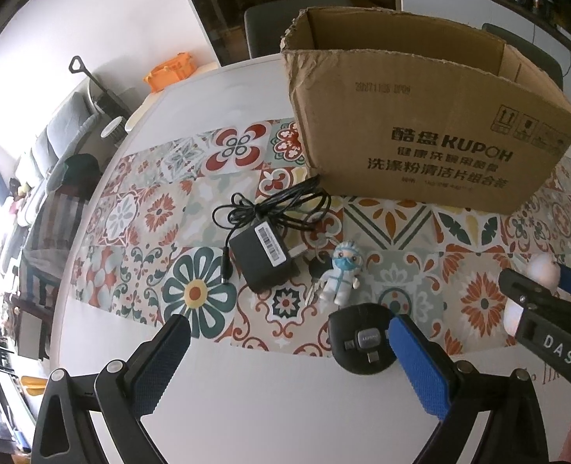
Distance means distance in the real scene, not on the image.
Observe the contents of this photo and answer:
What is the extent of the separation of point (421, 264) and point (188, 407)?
0.831ft

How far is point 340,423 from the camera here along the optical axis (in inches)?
5.54

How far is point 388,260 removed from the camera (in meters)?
0.20

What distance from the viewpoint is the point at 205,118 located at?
37.3 cm

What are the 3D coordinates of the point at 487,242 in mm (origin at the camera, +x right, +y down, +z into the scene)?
(200, 7, 176)

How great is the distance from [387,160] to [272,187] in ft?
0.43

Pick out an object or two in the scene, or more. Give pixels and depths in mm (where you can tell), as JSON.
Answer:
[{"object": "black power adapter", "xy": [263, 258], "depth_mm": 190}, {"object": "black round cable reel", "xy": [361, 344]}, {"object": "small figurine keychain", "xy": [343, 276], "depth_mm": 179}, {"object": "open cardboard box", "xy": [429, 119], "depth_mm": 123}]

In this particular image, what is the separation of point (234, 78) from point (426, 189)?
450 mm

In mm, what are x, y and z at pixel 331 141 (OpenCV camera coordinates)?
(33, -67, 165)

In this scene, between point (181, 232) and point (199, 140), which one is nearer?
point (181, 232)

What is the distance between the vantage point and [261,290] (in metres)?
0.19

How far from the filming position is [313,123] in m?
0.15

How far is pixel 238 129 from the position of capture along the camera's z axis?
1.081ft

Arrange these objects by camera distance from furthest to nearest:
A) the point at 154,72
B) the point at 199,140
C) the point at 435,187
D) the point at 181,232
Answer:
the point at 154,72, the point at 199,140, the point at 181,232, the point at 435,187

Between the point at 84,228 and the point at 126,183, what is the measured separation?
0.410ft

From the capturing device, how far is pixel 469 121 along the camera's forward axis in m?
0.11

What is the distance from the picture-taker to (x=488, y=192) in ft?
0.53

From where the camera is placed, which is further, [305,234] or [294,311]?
[305,234]
